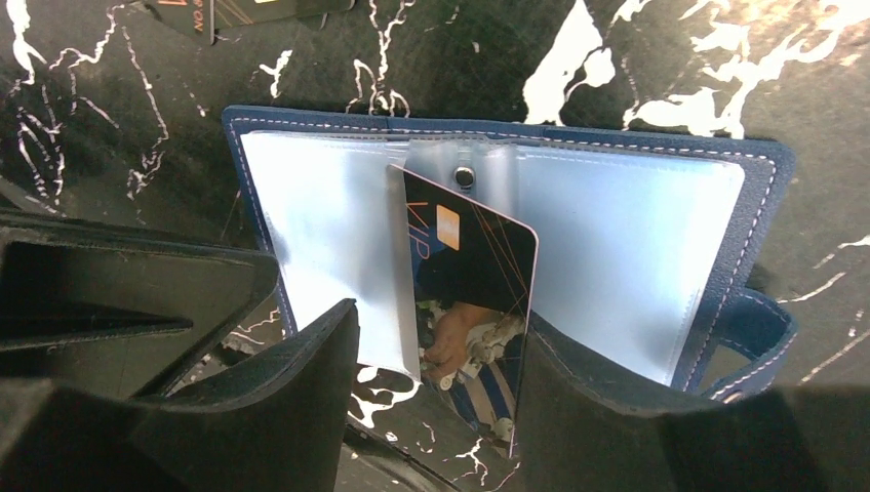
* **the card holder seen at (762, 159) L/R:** Right
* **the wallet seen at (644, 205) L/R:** Right
